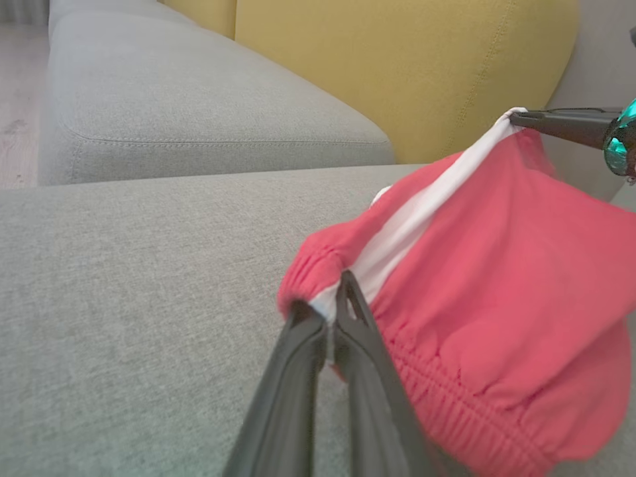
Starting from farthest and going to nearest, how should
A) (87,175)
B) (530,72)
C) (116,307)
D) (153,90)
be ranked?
(530,72) > (153,90) > (87,175) > (116,307)

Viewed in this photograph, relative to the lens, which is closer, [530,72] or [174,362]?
[174,362]

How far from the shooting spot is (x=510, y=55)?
556 millimetres

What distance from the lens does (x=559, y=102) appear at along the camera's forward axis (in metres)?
0.716

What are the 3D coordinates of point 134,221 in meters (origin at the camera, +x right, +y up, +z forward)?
(-0.110, 0.010, 0.196)

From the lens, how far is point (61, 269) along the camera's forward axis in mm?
151

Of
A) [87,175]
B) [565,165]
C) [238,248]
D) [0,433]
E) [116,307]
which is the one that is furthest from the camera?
[565,165]

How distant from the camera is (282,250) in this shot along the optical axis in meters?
0.191

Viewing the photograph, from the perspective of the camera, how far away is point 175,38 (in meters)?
0.811

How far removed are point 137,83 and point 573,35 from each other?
810 mm

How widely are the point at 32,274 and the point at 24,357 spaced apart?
0.048m

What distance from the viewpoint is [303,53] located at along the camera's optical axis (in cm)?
95.8

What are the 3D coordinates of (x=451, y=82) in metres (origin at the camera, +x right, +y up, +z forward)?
(0.249, 0.291, 0.602)

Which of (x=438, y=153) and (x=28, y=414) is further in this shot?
(x=438, y=153)

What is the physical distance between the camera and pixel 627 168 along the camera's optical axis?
0.229 m

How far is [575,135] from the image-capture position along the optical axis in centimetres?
26.2

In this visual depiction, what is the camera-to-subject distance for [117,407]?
4.14 inches

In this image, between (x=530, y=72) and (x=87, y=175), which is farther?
(x=530, y=72)

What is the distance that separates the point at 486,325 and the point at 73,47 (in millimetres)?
866

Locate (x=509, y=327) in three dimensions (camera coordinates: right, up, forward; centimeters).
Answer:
(8.4, -3.9, 13.7)

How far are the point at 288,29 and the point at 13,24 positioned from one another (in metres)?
2.646

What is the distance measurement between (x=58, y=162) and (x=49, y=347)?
14.36 inches

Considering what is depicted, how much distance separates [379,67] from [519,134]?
0.523 meters
